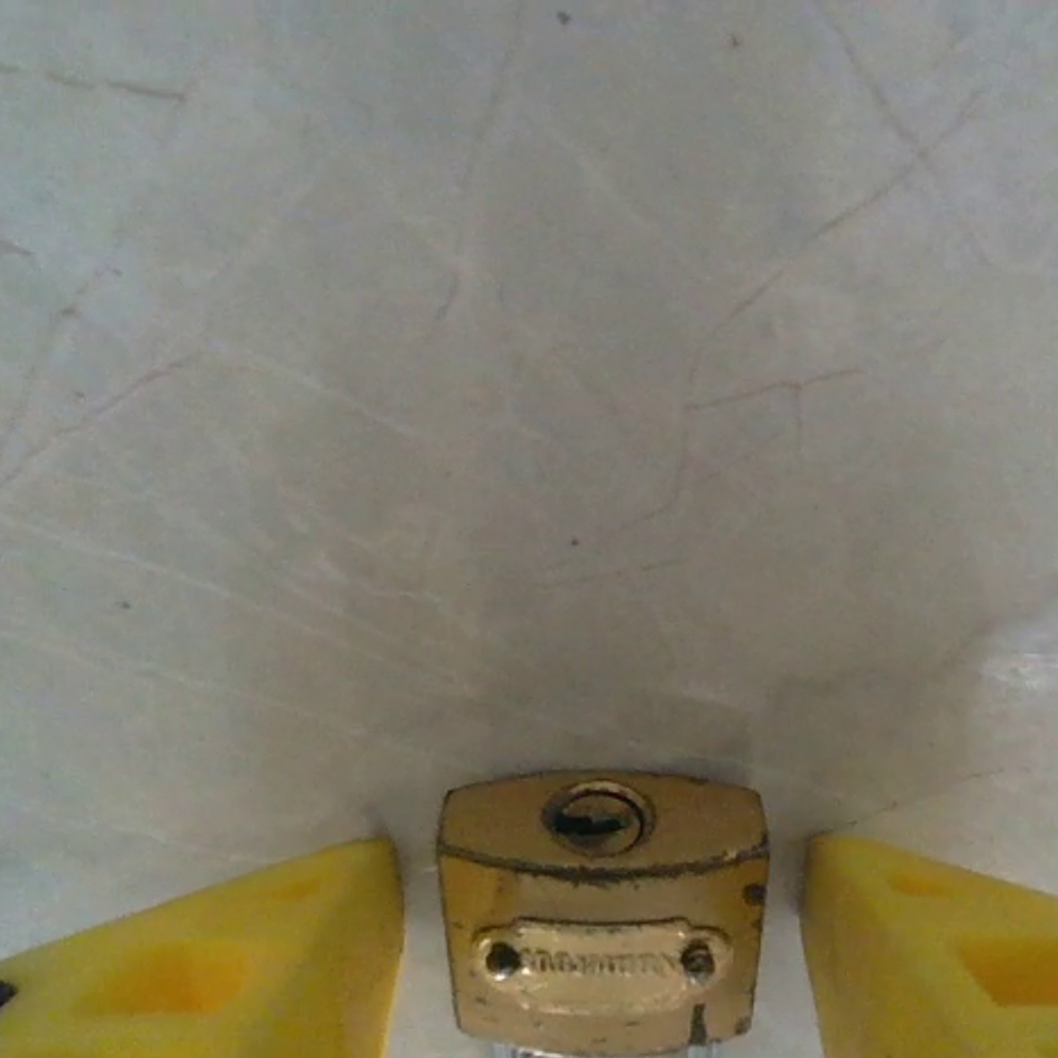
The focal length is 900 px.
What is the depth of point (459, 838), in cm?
8.2
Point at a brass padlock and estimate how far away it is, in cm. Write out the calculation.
Position in the image: (602, 891)
Opposite edges: (448, 929), (759, 929)
Size in the image = 759 − 448 = 311 px
True size ≈ 2.9 cm
Depth = focal length × true size ÷ size in the image = 900 × 2.9 ÷ 311 = 8.4 cm
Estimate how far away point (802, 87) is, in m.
0.06
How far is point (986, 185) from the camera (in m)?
0.06
